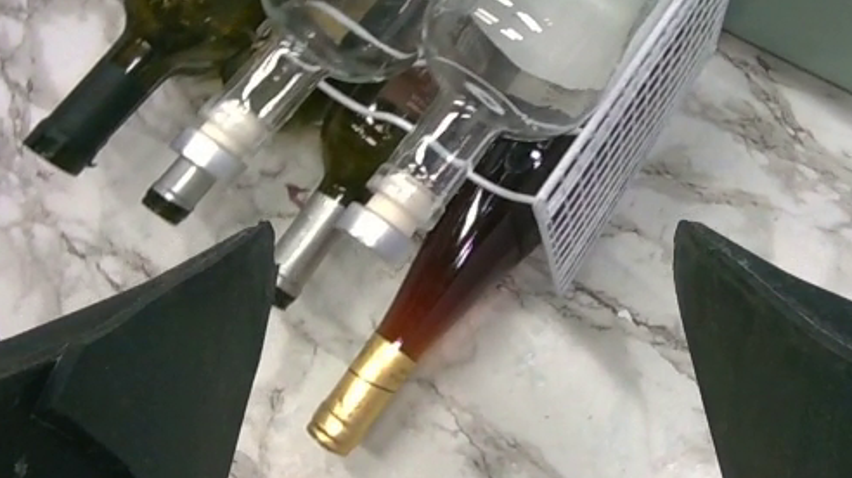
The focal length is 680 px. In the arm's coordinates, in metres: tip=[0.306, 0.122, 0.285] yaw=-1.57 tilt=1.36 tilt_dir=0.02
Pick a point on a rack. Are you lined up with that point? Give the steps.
Rack: at (676, 37)
Where the gripper would land, going straight down: (539, 406)
Gap right in the image ≈ 0.083 m
Gap up in the image ≈ 0.162 m
Image right, in the arm's axes = (cos(yaw), sin(yaw)) = (cos(-1.57), sin(-1.57)) = (0.001, -1.000)
Image up, in the arm's axes = (-sin(yaw), cos(yaw)) = (1.000, 0.001)
Move = gap right × image right + gap up × image up = 0.083 × (0.001, -1.000) + 0.162 × (1.000, 0.001) = (0.162, -0.083) m
New position = tip + move = (0.306, 0.122) + (0.162, -0.083) = (0.468, 0.039) m
Length of the move = √(0.162² + (-0.083)²) = 0.182 m
Lined up (within 0.02 m)? 0.182 ≥ 0.02, so no
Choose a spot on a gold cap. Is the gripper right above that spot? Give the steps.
Gold cap: at (380, 369)
Where the gripper would land, going straight down: (539, 406)
Gap right in the image ≈ -0.082 m
Gap up in the image ≈ 0.014 m
Image right, in the arm's axes = (cos(yaw), sin(yaw)) = (cos(-1.57), sin(-1.57)) = (0.001, -1.000)
Image up, in the arm's axes = (-sin(yaw), cos(yaw)) = (1.000, 0.001)
Move = gap right × image right + gap up × image up = -0.082 × (0.001, -1.000) + 0.014 × (1.000, 0.001) = (0.014, 0.082) m
New position = tip + move = (0.306, 0.122) + (0.014, 0.082) = (0.320, 0.204) m
Length of the move = √(0.014² + 0.082²) = 0.083 m
Lined up (within 0.02 m)? 0.083 ≥ 0.02, so no
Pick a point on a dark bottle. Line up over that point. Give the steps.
Dark bottle: at (357, 144)
Where the gripper would land, going straight down: (539, 406)
Gap right in the image ≈ -0.100 m
Gap up in the image ≈ 0.141 m
Image right, in the arm's axes = (cos(yaw), sin(yaw)) = (cos(-1.57), sin(-1.57)) = (0.001, -1.000)
Image up, in the arm's axes = (-sin(yaw), cos(yaw)) = (1.000, 0.001)
Move = gap right × image right + gap up × image up = -0.100 × (0.001, -1.000) + 0.141 × (1.000, 0.001) = (0.141, 0.100) m
New position = tip + move = (0.306, 0.122) + (0.141, 0.100) = (0.447, 0.222) m
Length of the move = √(0.141² + 0.100²) = 0.173 m
Lined up to begin with (within 0.02 m)? 0.173 ≥ 0.02, so no
